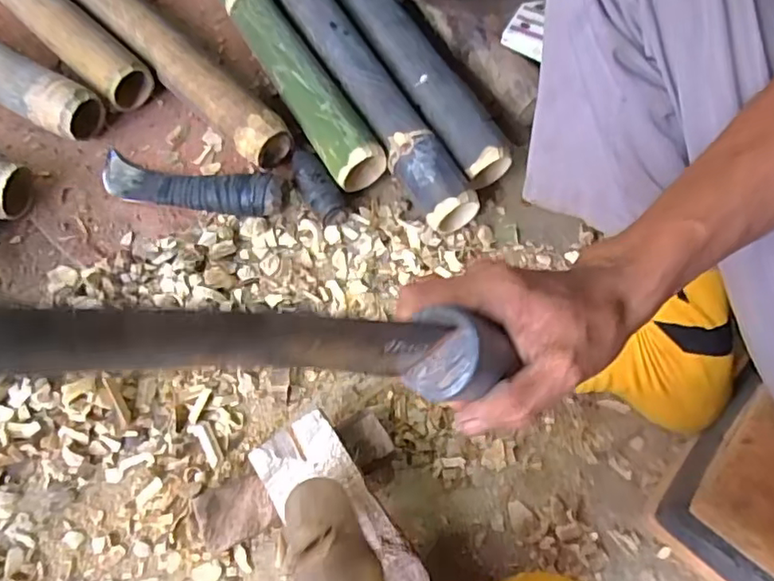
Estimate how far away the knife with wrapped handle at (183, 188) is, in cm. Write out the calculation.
Edges: (103, 173), (286, 199)
True size ≈ 19.3 cm
Size in the image = sqrt((286 - 103)^2 + (199 - 173)^2) = 185 px
Focal length ≈ 590 px
Distance from the camera = focal length * true size / size in the image = 590 * 19.3 / 185 = 61.6 cm
